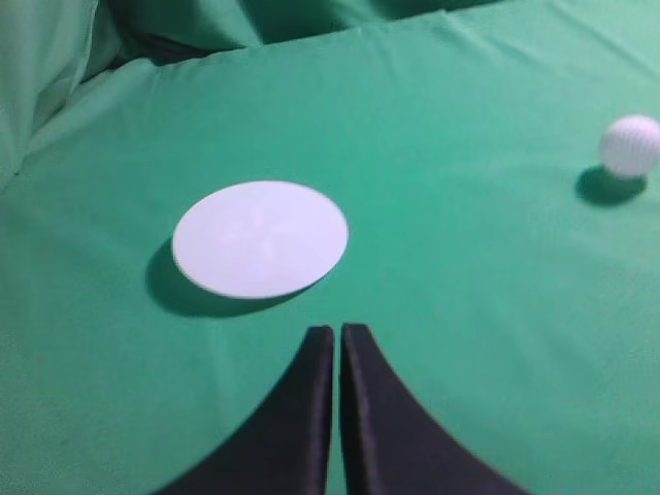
How far is the ball from the fingertips along the camera's axes (x right, y down, z forward)? Express x, y, z in centimeters as the signed offset from the fingertips to it.
(19.1, -8.8, 20.8)
